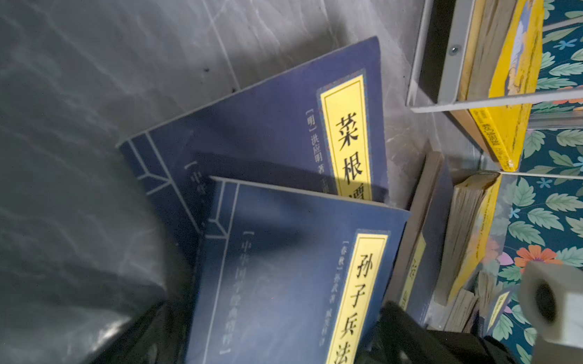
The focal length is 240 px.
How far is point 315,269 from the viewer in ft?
0.388

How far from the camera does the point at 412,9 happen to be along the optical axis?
0.648 ft

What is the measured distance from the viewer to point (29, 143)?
0.063 meters

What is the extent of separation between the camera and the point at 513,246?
2.337 ft

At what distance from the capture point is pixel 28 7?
0.060 metres

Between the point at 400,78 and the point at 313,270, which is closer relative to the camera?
the point at 313,270

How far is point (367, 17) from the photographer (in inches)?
6.29

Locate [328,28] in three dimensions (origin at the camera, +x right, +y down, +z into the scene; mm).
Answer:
(21, -83, 137)

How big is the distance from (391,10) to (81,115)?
0.201 meters

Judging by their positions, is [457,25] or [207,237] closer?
[207,237]

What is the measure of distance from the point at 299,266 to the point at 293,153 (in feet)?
0.166

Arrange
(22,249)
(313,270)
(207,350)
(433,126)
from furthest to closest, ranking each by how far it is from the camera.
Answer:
(433,126) > (313,270) > (207,350) > (22,249)

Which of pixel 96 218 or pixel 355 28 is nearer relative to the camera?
pixel 96 218

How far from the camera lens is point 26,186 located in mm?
64

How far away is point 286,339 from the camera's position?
115mm

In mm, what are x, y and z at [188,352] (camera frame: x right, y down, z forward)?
(-39, 60, 86)

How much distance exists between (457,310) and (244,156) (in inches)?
18.21

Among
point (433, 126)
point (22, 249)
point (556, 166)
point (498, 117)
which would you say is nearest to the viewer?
point (22, 249)

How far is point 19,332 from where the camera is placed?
0.217ft

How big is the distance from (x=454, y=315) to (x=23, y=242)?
19.96 inches

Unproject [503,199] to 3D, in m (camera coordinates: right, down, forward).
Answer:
(0.490, 0.038, 0.578)

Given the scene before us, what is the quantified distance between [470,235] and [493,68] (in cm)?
17.4

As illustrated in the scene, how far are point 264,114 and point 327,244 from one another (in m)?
0.067
